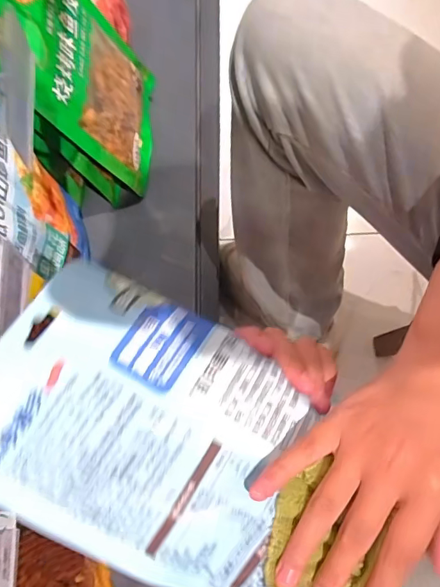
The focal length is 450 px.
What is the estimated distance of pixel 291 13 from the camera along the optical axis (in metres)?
0.408

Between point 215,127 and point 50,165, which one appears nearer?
point 50,165

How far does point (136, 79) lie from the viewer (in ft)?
2.221

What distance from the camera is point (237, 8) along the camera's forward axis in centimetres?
119.8

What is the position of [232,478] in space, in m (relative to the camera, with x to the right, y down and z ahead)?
(0.006, 0.094, 0.214)

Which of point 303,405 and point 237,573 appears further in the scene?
point 303,405

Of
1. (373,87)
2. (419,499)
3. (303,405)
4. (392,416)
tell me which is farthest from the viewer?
(373,87)

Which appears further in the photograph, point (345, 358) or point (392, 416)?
point (345, 358)

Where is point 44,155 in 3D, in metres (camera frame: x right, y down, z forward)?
(-0.207, -0.155, 0.611)

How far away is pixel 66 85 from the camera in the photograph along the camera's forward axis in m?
0.560

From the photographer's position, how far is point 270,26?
413mm

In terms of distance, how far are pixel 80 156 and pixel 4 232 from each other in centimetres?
18.5

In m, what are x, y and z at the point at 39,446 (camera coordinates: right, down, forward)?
(-0.084, 0.073, 0.210)

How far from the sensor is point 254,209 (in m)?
0.558

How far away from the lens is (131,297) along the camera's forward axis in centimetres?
25.0

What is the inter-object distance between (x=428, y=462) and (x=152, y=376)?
0.140m

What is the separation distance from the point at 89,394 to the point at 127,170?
0.480m

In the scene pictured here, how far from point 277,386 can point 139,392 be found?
7.4cm

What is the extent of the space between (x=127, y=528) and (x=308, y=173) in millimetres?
370

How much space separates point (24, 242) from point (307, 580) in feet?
1.394

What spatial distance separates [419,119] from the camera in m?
0.397

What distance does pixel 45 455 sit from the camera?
0.209 meters

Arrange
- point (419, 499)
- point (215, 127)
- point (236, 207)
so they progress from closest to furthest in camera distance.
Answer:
point (419, 499) < point (236, 207) < point (215, 127)
